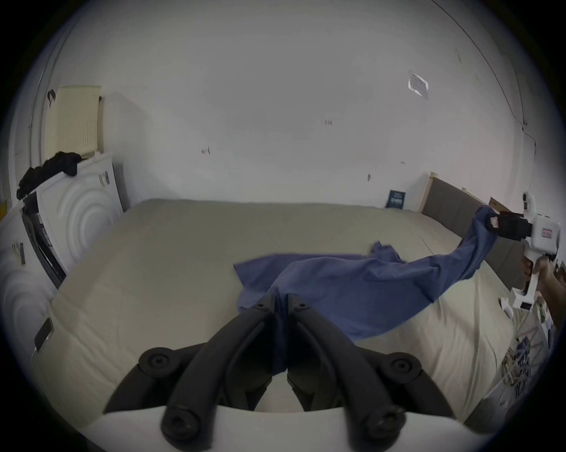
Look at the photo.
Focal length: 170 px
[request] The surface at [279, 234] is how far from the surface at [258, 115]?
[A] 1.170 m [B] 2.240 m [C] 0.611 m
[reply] C
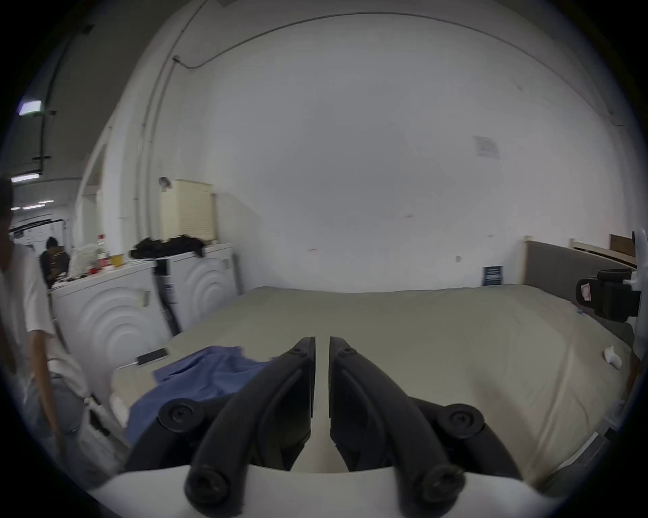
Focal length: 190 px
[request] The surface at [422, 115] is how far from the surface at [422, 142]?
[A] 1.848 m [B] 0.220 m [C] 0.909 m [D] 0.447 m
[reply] B
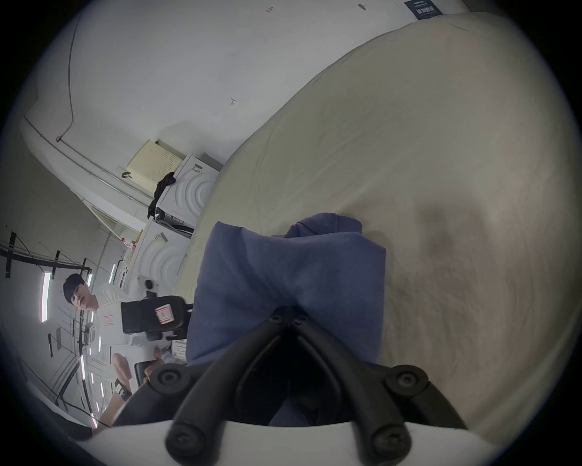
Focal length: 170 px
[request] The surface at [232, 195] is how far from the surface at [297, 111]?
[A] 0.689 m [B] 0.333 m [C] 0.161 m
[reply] B
